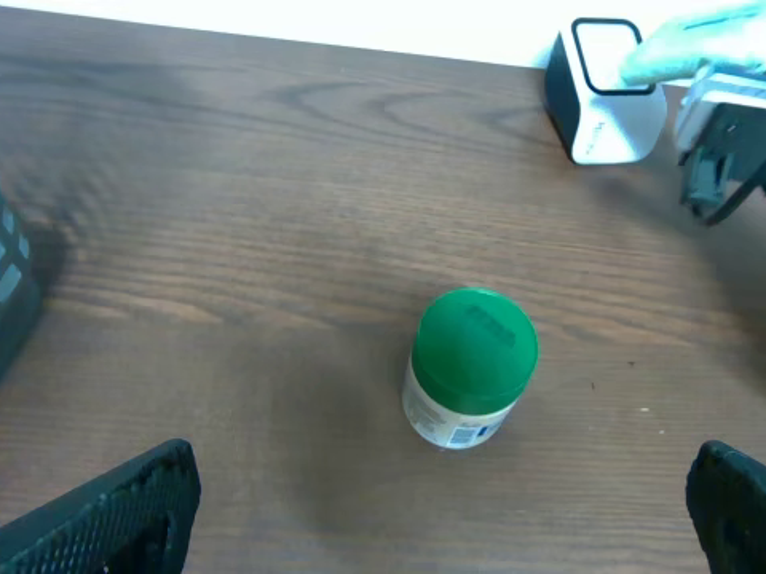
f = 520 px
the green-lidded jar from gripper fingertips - 17 centimeters.
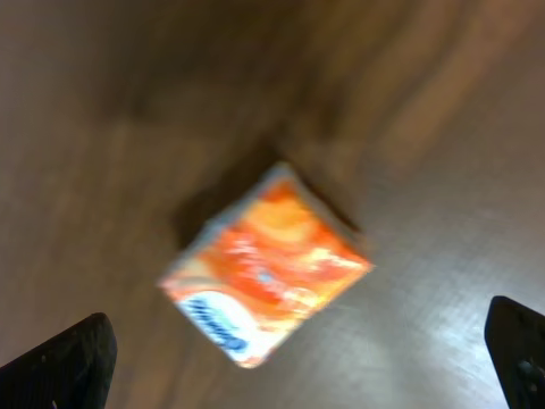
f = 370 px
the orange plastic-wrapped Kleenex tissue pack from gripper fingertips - 5 centimeters.
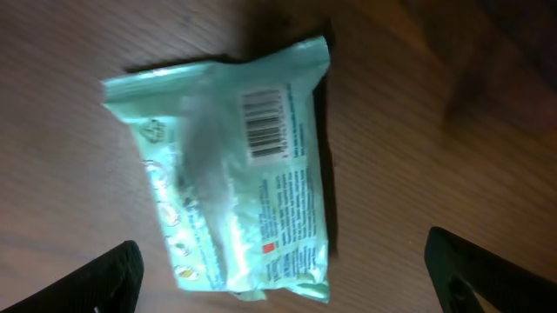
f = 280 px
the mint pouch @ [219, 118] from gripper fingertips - 5 centimeters.
